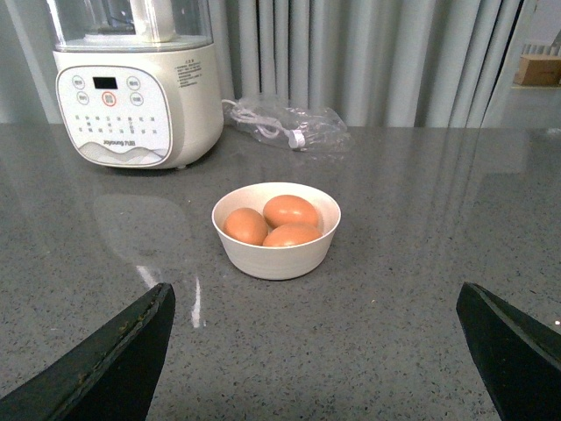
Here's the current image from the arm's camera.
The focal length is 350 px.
camera depth of the round white bowl: 0.288 m.
